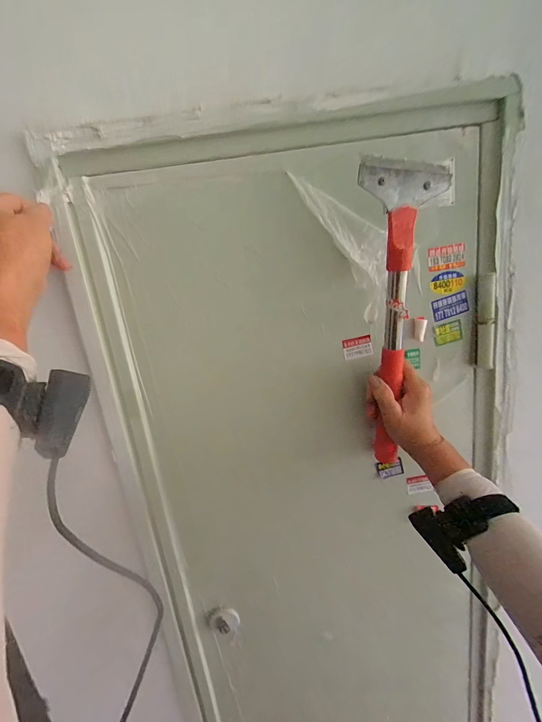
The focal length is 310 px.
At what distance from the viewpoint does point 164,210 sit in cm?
38.1

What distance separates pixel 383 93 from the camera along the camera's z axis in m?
0.358

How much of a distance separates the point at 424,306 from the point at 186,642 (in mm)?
670

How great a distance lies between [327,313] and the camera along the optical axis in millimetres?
416

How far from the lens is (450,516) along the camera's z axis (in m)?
0.350

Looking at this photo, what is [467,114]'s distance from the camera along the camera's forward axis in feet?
1.200

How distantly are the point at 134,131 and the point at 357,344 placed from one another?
37.6 centimetres

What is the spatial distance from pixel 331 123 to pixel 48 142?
32.5 cm

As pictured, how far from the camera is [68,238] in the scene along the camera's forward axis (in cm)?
37.1

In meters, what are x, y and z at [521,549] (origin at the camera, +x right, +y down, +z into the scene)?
(0.244, 0.183, 0.298)

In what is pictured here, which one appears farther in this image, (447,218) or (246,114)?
(447,218)

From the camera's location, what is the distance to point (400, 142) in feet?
1.236

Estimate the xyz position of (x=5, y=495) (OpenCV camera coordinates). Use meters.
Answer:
(-0.181, 0.092, 0.209)

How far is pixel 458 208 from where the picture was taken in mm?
399

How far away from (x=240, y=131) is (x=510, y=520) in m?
0.511

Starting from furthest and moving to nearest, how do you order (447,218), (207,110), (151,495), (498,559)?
1. (151,495)
2. (447,218)
3. (207,110)
4. (498,559)

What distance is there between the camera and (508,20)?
32.6 centimetres

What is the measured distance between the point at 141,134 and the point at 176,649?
2.528ft

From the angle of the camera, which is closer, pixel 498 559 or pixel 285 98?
pixel 498 559

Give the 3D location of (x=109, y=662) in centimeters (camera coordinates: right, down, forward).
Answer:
(-26.6, 49.6, 50.4)

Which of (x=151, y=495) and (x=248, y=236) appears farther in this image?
(x=151, y=495)

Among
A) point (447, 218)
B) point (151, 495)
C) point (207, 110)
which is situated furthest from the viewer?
point (151, 495)

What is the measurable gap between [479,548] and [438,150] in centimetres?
46.0
